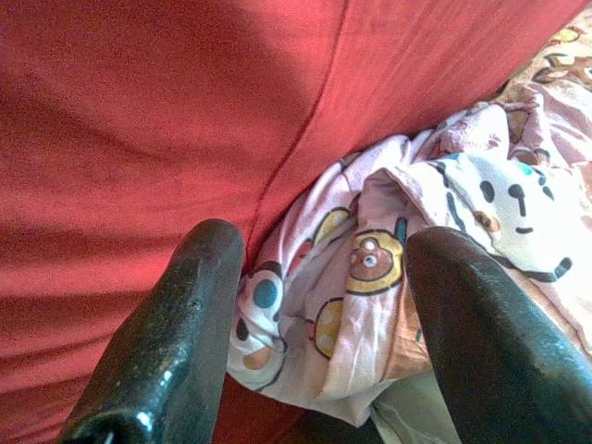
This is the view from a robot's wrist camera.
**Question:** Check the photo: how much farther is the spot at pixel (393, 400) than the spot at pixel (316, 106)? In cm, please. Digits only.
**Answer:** 21.3

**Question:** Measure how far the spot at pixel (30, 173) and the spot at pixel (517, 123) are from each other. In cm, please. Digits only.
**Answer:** 69.0

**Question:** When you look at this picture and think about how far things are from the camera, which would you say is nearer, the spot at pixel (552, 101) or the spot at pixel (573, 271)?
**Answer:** spot at pixel (573, 271)

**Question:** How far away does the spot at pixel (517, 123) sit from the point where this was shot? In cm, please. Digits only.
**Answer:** 61.4

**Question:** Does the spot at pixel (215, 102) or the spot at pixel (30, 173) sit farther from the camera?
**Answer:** spot at pixel (215, 102)

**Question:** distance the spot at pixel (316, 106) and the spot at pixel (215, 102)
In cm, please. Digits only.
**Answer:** 7.5

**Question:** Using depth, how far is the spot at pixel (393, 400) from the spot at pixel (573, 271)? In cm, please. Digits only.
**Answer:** 24.0

